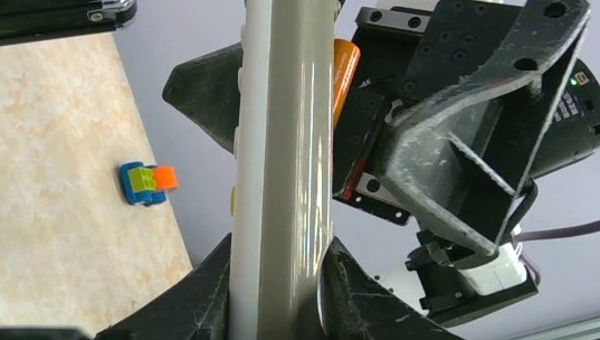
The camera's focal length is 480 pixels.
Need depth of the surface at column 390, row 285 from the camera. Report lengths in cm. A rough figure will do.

55 centimeters

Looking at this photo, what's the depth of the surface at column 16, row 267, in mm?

417 millimeters

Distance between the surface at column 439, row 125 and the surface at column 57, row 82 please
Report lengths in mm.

569 millimeters

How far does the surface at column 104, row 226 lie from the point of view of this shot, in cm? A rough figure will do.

58 centimeters

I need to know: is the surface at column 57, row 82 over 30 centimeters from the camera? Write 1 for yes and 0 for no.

1

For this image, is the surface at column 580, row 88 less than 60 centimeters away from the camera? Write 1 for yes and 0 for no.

1

